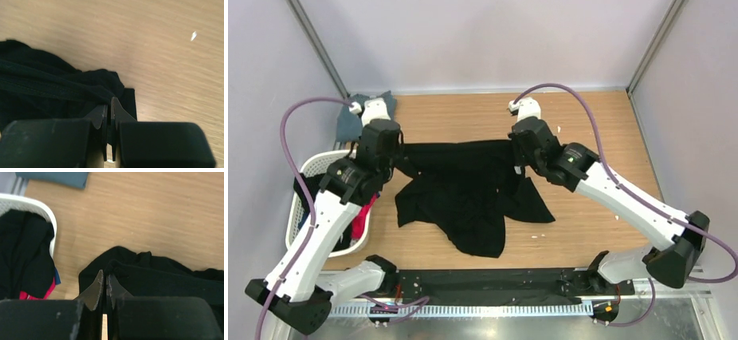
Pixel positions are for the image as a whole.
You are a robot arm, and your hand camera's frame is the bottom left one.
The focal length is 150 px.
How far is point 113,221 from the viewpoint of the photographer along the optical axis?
1.485 ft

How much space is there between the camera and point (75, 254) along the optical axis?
0.430 meters

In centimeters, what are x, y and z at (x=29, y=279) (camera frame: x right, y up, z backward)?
(-16.9, -4.7, -31.2)

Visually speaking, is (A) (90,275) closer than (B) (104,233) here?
Yes

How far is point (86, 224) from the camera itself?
1.462ft

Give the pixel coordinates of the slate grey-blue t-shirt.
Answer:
(54, 172)

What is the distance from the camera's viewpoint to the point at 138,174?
1.581 feet

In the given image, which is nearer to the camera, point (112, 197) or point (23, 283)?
point (23, 283)

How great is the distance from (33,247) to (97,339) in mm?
295

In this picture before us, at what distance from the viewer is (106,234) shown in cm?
44.5

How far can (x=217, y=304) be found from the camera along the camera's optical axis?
340mm

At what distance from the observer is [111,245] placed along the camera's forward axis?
0.441 m

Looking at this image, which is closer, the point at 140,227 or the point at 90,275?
the point at 90,275

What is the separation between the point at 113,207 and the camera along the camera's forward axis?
0.459 m

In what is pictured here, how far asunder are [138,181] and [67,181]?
215mm

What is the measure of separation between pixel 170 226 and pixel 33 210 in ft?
1.247

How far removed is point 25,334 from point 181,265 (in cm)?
44.7

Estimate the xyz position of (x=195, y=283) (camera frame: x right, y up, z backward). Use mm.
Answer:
(173, -55, -318)
